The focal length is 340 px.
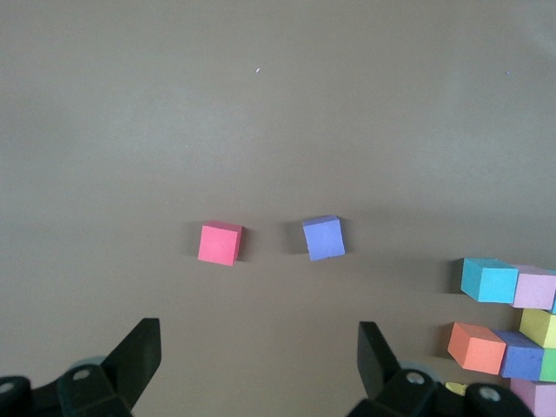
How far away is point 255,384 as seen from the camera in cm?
65.2

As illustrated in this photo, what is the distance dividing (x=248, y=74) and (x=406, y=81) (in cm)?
26.8

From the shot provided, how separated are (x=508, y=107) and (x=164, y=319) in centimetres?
72.5

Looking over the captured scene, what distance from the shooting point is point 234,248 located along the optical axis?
55.7 cm

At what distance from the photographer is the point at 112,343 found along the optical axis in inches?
25.61

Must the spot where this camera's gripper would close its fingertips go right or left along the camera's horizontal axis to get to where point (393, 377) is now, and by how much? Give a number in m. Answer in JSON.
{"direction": "right", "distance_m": 0.048}

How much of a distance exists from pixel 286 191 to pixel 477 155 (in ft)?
1.111

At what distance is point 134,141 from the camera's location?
0.597 meters

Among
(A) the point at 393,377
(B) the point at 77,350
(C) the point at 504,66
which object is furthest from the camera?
(B) the point at 77,350

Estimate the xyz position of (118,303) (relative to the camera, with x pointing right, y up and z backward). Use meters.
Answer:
(-0.310, -0.174, -0.639)

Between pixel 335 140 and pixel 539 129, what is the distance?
1.143ft

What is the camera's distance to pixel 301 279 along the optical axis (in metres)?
0.622

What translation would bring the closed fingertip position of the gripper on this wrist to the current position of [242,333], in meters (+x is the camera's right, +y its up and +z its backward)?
(-0.062, -0.167, -0.475)

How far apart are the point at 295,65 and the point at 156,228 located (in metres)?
0.380

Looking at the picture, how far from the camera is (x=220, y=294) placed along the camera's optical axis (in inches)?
24.82

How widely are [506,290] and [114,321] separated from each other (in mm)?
705

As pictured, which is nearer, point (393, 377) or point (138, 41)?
point (393, 377)

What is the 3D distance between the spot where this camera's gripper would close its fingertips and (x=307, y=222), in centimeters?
41.8

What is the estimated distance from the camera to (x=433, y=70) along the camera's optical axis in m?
0.565

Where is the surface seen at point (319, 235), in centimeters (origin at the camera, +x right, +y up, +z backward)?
(6.3, -3.8, -55.0)

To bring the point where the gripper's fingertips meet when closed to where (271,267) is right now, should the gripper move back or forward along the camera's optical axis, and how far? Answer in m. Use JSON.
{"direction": "forward", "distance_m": 0.456}

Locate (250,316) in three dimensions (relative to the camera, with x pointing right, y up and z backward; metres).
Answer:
(-0.057, -0.197, -0.634)

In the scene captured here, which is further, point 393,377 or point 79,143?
point 79,143

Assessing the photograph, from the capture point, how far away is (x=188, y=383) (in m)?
0.657

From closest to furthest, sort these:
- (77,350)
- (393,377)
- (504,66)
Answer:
(393,377) < (504,66) < (77,350)

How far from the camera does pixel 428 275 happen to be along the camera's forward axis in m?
0.614
